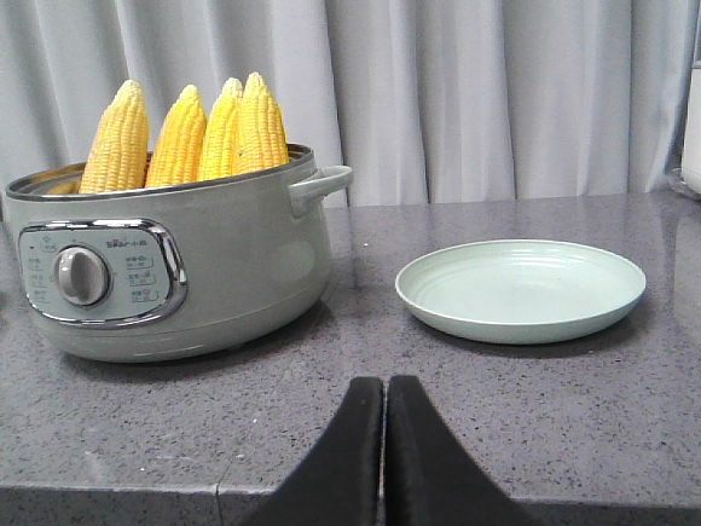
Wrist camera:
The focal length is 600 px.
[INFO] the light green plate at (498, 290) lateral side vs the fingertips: right
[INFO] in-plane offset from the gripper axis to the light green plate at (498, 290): 10.2 cm to the right; 13.2 cm down
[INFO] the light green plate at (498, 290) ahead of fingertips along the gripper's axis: 37.8 cm
